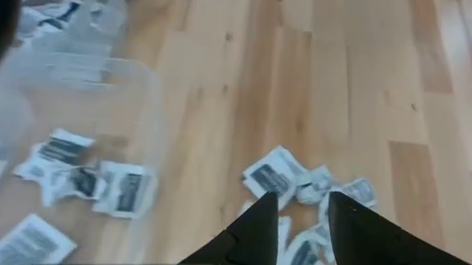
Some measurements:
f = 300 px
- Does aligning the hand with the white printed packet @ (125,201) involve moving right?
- no
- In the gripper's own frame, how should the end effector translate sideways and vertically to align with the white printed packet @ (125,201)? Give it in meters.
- left 0.143 m, down 0.070 m
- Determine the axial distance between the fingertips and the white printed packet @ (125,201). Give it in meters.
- approx. 0.132 m
